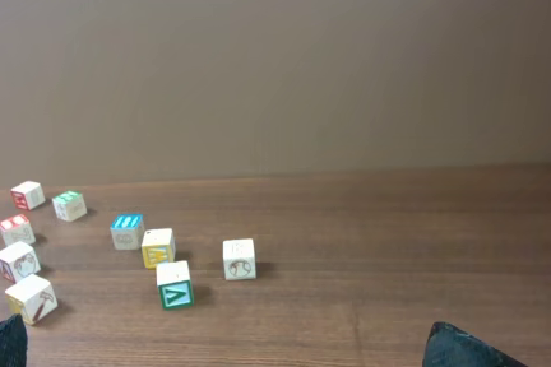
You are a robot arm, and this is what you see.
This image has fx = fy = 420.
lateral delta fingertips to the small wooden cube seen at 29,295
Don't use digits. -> left by one hundred seventy-seven millimetres
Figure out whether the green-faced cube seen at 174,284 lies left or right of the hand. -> left
